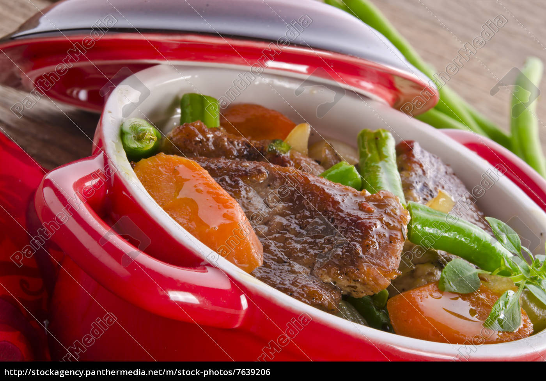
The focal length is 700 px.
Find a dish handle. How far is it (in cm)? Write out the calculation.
Pixel: (111, 254)
Opposite edges: (41, 185), (233, 327)
Apparent span = sqrt((233 - 41)^2 + (327 - 185)^2) = 239 px
Real span: about 4.9 cm
Distance = focal length * real span / apparent span = 700 * 4.9 / 239 = 14.4 cm
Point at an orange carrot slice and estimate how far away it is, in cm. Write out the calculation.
Pixel: (450, 316)
Opposite edges: (386, 307), (532, 328)
Apparent span = sqrt((532 - 386)^2 + (328 - 307)^2) = 148 px
Real span: about 3.5 cm
Distance = focal length * real span / apparent span = 700 * 3.5 / 148 = 16.6 cm
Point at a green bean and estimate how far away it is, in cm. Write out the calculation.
Pixel: (457, 238)
Opposite edges: (409, 215), (518, 270)
Apparent span = sqrt((518 - 409)^2 + (270 - 215)^2) = 122 px
Real span: about 3.2 cm
Distance = focal length * real span / apparent span = 700 * 3.2 / 122 = 18.4 cm
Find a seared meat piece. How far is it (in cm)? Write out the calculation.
Pixel: (315, 231)
Opposite edges: (194, 159), (395, 275)
Apparent span = sqrt((395 - 194)^2 + (275 - 159)^2) = 232 px
Real span: about 5.7 cm
Distance = focal length * real span / apparent span = 700 * 5.7 / 232 = 17.2 cm
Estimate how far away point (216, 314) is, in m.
0.14
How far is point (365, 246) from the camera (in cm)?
16.6
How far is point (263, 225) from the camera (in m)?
0.17
